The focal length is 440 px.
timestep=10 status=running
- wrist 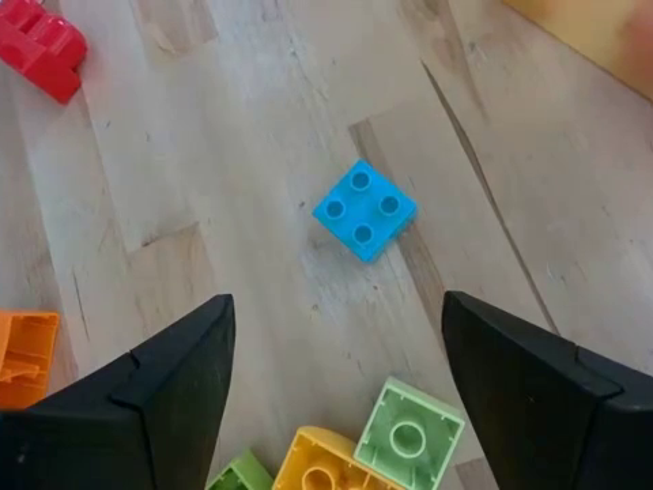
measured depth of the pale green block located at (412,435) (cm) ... 17.0
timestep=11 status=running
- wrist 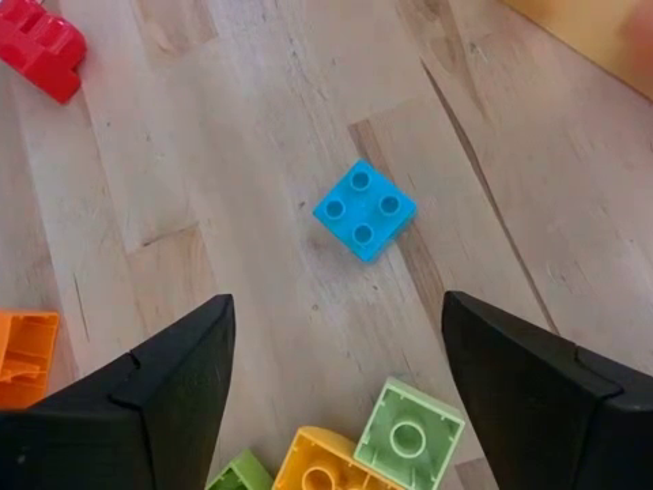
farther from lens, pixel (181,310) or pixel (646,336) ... pixel (181,310)
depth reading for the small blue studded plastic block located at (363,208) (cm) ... 18.6
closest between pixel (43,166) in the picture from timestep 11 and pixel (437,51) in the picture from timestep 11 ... pixel (437,51) in the picture from timestep 11
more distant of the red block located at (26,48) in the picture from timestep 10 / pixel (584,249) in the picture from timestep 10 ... red block located at (26,48) in the picture from timestep 10
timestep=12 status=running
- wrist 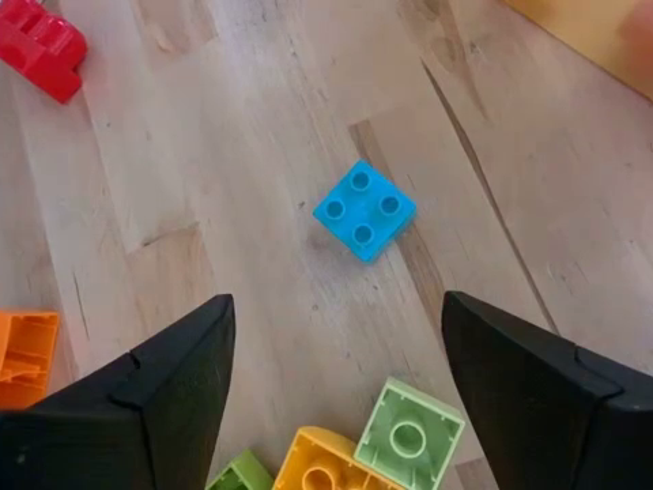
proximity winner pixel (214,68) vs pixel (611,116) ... pixel (611,116)
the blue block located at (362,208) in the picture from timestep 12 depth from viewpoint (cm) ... 18.6
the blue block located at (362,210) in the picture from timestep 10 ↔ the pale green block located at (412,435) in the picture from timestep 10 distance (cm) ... 9.0
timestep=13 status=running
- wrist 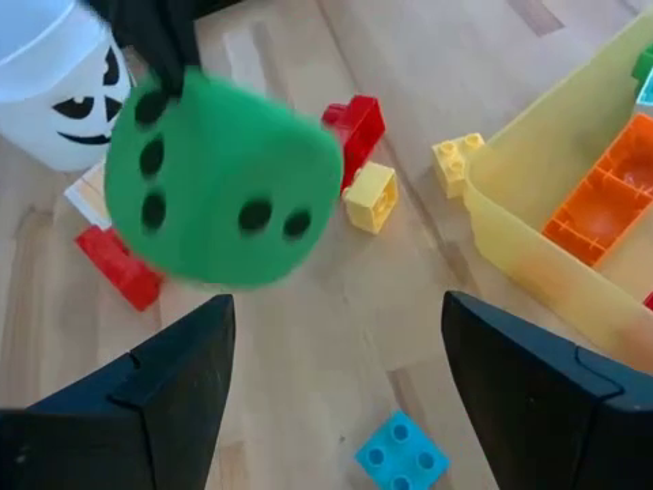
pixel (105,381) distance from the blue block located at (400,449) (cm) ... 17.8
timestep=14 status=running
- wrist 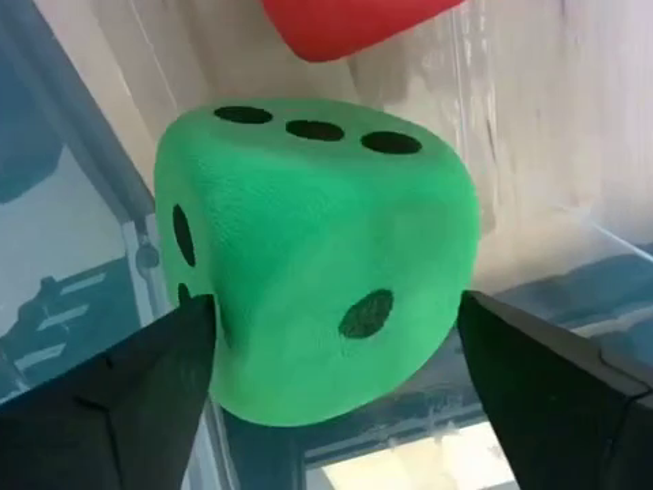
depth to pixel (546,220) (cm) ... 21.6
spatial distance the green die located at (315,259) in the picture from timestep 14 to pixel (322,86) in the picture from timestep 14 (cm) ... 9.9
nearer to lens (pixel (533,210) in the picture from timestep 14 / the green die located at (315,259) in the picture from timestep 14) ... green die located at (315,259) in the picture from timestep 14
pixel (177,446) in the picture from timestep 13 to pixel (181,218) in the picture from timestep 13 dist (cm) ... 10.9
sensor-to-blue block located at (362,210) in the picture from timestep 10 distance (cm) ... 18.6
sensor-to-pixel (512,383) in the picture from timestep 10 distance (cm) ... 7.8
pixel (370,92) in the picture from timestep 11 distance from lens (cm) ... 21.4
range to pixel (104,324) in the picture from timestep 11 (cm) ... 22.7
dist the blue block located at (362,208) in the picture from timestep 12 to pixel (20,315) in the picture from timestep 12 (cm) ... 17.4
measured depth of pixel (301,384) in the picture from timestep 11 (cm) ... 20.2
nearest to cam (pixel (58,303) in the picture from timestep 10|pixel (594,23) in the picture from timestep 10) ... pixel (594,23) in the picture from timestep 10
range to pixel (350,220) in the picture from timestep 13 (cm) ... 29.5
